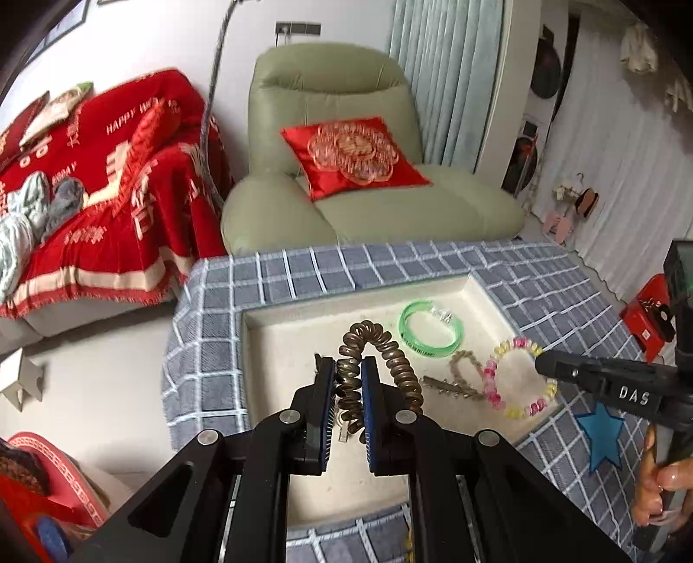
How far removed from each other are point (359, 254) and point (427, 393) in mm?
223

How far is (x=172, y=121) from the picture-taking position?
2.017ft

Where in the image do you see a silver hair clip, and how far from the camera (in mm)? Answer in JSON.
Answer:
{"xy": [451, 388], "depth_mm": 239}

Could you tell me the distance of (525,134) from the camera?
1.301 meters

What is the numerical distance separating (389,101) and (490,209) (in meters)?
0.688

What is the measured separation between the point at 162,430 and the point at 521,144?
2264 millimetres

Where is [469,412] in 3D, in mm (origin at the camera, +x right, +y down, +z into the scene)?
(118, 115, 227)

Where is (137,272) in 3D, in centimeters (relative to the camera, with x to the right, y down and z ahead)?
(-63.0, -7.0, 60.5)

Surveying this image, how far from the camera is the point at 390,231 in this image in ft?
2.073

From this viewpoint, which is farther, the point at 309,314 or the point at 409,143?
the point at 409,143

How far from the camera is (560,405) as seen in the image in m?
0.231

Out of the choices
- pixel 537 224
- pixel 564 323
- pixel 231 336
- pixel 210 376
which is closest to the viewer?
pixel 210 376

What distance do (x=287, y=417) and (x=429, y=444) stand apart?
0.042m

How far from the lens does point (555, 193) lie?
1676 millimetres

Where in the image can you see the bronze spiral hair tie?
(383, 347)

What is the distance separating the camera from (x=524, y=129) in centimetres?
127.3

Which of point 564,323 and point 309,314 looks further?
point 564,323

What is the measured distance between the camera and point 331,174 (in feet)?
2.443

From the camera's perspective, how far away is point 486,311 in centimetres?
31.1
